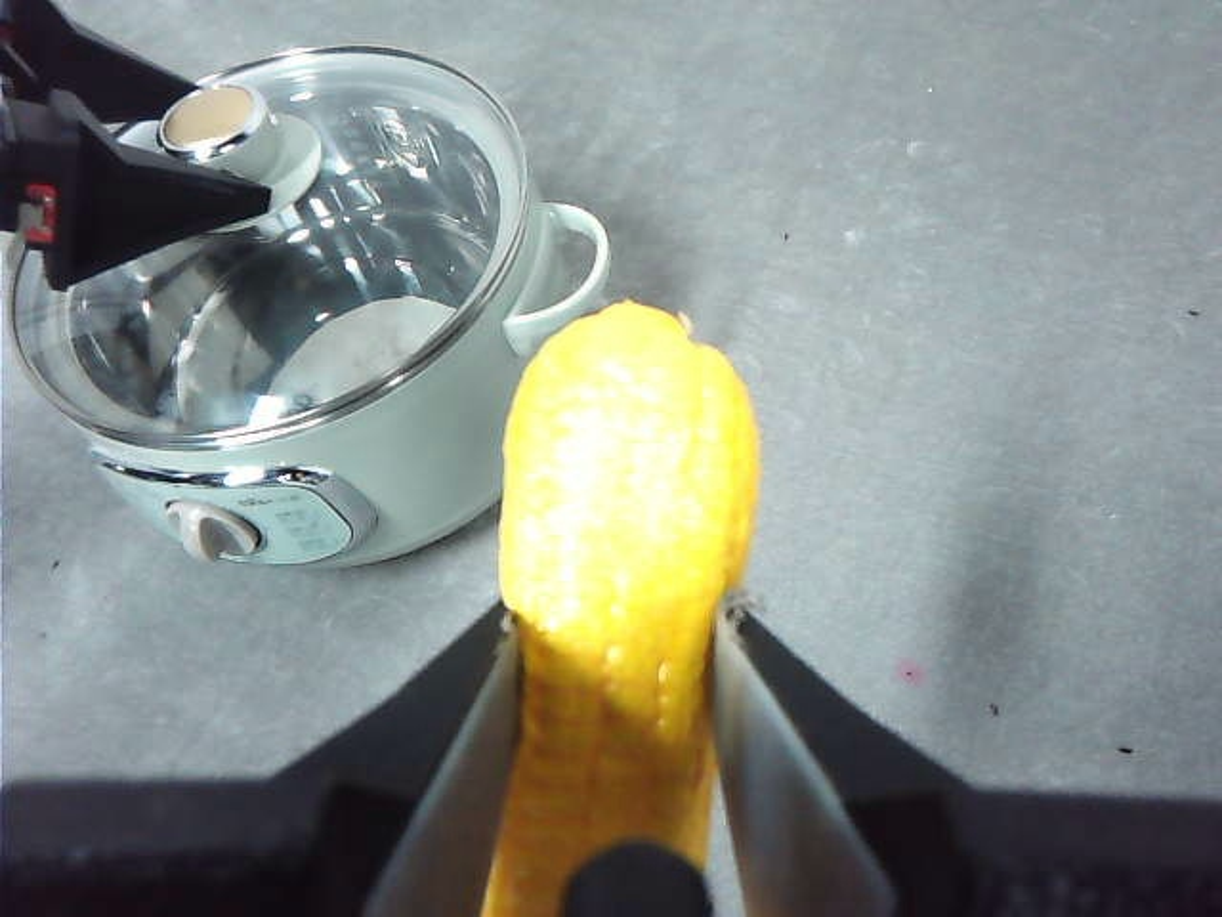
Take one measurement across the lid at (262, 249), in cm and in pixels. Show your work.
Physical size ≈ 23.2 cm
Edges: (17, 336), (523, 157)
Size in the image = √((523 - 17)² + (336 - 157)²) = 537 px
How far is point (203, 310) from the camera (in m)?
0.448
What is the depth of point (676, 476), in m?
0.120
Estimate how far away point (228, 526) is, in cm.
35.9
